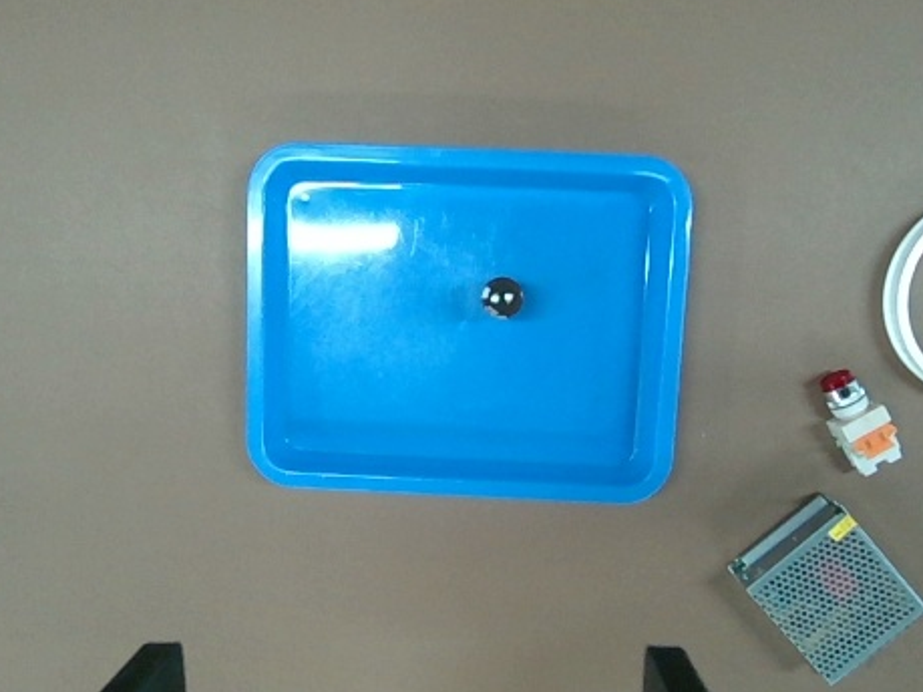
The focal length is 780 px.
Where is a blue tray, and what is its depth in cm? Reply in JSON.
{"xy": [387, 377], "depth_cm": 63.2}
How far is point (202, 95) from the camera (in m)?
0.605
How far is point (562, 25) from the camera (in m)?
0.592
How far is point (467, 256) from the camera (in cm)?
61.7
